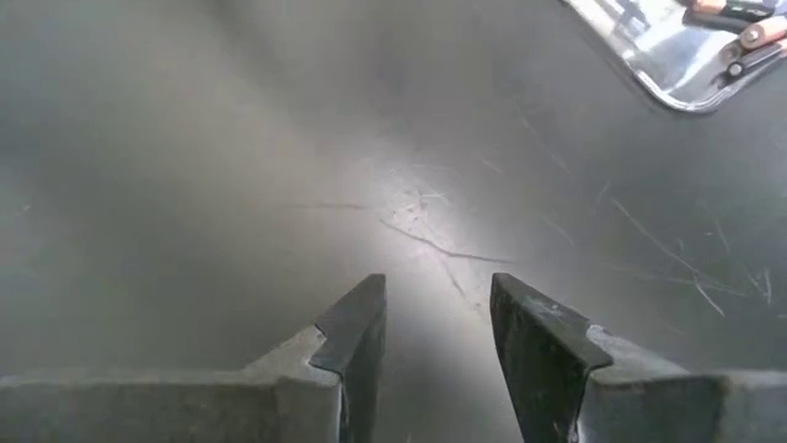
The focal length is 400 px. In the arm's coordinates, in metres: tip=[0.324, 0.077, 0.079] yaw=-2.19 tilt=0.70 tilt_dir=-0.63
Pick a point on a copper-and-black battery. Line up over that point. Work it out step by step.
Copper-and-black battery: pixel (769, 53)
Spot straight below the gripper: (417, 322)
Offset right in the image ~ 0.224 m
Offset up in the image ~ 0.167 m
Image right, in the arm's axes = (cos(yaw), sin(yaw)) = (cos(-2.19), sin(-2.19)) = (-0.580, -0.814)
Image up, in the arm's axes = (-sin(yaw), cos(yaw)) = (0.814, -0.580)
Move = offset right * image right + offset up * image up = 0.224 * (-0.580, -0.814) + 0.167 * (0.814, -0.580) = (0.006, -0.279) m
New position = tip + move = (0.324, 0.077) + (0.006, -0.279) = (0.330, -0.202) m
Distance to move = sqrt(0.006**2 + (-0.279)**2) = 0.279 m
Already lined up (within 0.02 m)? 0.279 >= 0.02, so no
